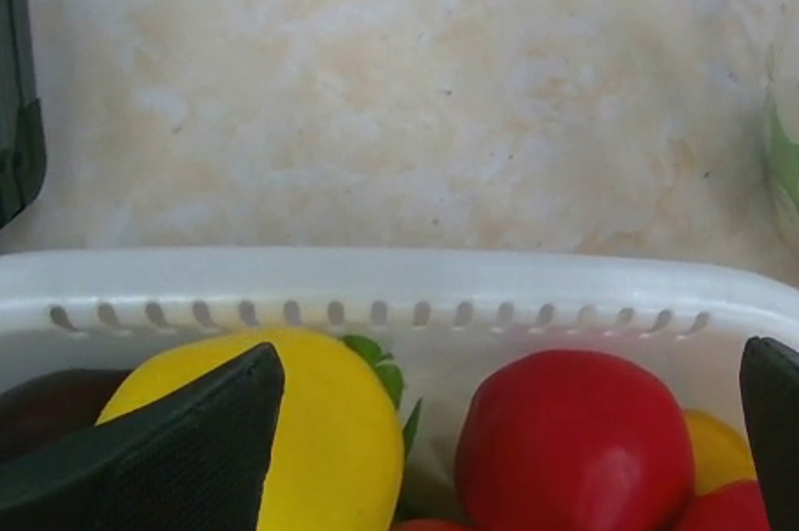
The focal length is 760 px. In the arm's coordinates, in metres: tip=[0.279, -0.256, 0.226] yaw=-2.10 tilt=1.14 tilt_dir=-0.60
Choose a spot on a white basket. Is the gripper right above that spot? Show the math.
White basket: pixel (13, 319)
Spot straight below the gripper: (458, 403)
Offset right in the picture ≈ -0.118 m
Offset up in the picture ≈ 0.014 m
Picture right, in the arm's axes = (cos(yaw), sin(yaw)) = (cos(-2.10), sin(-2.10)) = (-0.505, -0.863)
Picture up, in the arm's axes = (-sin(yaw), cos(yaw)) = (0.863, -0.505)
Move = offset right · picture right + offset up · picture up = -0.118 · (-0.505, -0.863) + 0.014 · (0.863, -0.505) = (0.072, 0.095) m
Goal = tip + move = (0.279, -0.256) + (0.072, 0.095) = (0.351, -0.161) m
Distance to move = √(0.072² + 0.095²) = 0.119 m
Lined up (within 0.02 m)? 0.119 ≥ 0.02, so no
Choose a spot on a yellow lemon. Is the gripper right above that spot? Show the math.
Yellow lemon: pixel (329, 500)
Spot straight below the gripper: (458, 403)
Offset right in the picture ≈ -0.036 m
Offset up in the picture ≈ -0.029 m
Picture right, in the arm's axes = (cos(yaw), sin(yaw)) = (cos(-2.10), sin(-2.10)) = (-0.505, -0.863)
Picture up, in the arm's axes = (-sin(yaw), cos(yaw)) = (0.863, -0.505)
Move = offset right · picture right + offset up · picture up = -0.036 · (-0.505, -0.863) + (-0.029) · (0.863, -0.505) = (-0.007, 0.046) m
Goal = tip + move = (0.279, -0.256) + (-0.007, 0.046) = (0.272, -0.210) m
Distance to move = √((-0.007)² + 0.046²) = 0.047 m
Lined up (within 0.02 m)? 0.047 ≥ 0.02, so no
